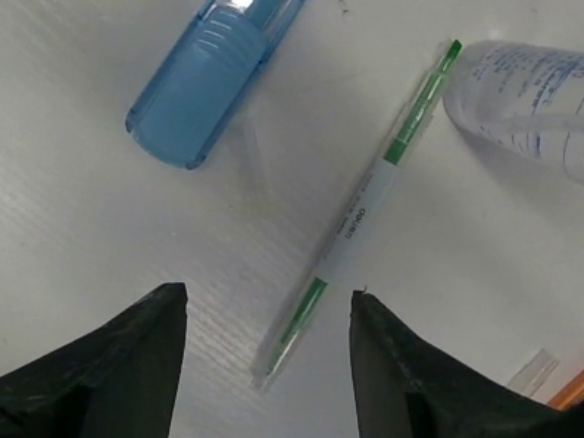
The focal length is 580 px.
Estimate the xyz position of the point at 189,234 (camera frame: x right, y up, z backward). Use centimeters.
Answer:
(-3.5, -0.5, -19.9)

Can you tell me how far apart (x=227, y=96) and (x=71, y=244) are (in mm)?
73

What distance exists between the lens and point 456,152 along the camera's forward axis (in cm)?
20.9

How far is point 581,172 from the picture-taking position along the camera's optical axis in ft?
0.46

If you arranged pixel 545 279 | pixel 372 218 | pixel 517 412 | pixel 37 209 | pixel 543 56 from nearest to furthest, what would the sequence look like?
pixel 517 412 → pixel 543 56 → pixel 37 209 → pixel 372 218 → pixel 545 279

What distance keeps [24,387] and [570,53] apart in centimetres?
15.2

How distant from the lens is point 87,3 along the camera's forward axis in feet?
0.55

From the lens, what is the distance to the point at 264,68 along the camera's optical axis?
0.18 metres

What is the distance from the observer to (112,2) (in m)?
0.17

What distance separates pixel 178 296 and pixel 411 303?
0.368 feet

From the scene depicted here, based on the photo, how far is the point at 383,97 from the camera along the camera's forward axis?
196mm

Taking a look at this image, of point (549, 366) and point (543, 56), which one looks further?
point (549, 366)

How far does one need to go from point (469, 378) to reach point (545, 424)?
0.05 meters

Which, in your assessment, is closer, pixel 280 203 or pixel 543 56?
pixel 543 56

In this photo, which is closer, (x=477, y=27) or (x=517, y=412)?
(x=517, y=412)

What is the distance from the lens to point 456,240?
22.1 cm

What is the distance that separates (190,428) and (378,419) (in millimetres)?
152

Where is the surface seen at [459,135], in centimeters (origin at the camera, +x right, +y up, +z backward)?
(6.0, 2.9, -20.7)

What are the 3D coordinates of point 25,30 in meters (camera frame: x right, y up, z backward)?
(-0.077, 0.055, -0.167)

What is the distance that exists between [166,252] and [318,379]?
0.08 meters

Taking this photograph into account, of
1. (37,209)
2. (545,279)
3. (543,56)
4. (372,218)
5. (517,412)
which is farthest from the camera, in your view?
(545,279)

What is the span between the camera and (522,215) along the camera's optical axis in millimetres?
224

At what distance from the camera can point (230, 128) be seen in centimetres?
18.9
